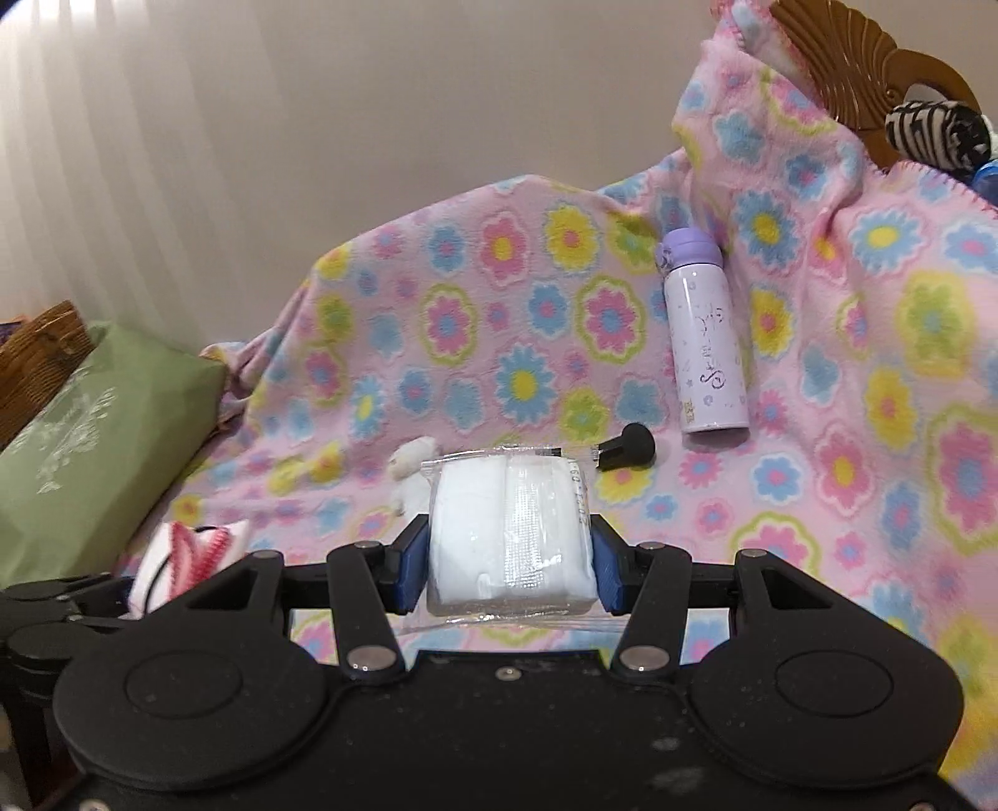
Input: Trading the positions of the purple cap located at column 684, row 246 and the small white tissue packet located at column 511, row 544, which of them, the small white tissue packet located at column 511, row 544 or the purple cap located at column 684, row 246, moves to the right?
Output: the small white tissue packet
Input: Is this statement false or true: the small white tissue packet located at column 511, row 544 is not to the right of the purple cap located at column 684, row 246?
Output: true
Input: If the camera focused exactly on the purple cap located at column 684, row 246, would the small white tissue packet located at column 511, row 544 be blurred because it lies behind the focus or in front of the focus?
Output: in front of the focus
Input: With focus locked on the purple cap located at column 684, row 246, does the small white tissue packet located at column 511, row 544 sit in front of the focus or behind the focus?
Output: in front of the focus
